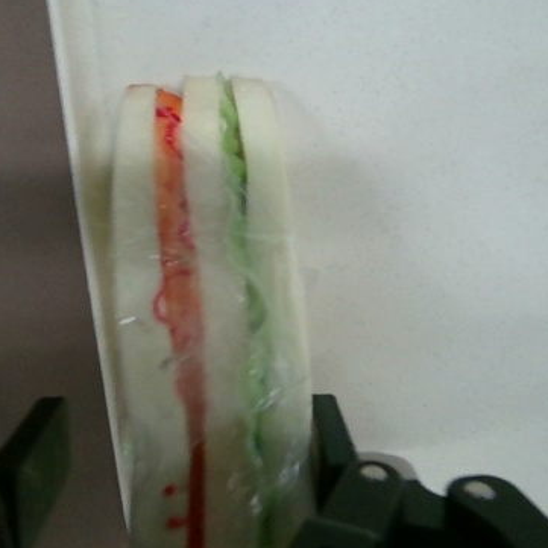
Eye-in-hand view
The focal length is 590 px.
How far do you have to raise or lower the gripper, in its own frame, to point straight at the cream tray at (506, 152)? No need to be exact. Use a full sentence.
The up/down offset of the cream tray at (506, 152) from the tool axis, in the end effector's frame, is 3 inches up.
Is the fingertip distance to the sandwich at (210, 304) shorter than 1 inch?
No.
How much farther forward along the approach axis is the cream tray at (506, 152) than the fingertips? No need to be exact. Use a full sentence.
Only counting the approach direction, the cream tray at (506, 152) is forward of the fingertip plane by 2 inches.
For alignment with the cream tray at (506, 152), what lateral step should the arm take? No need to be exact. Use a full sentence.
The side offset from the fingertips to the cream tray at (506, 152) works out to 4 inches right.
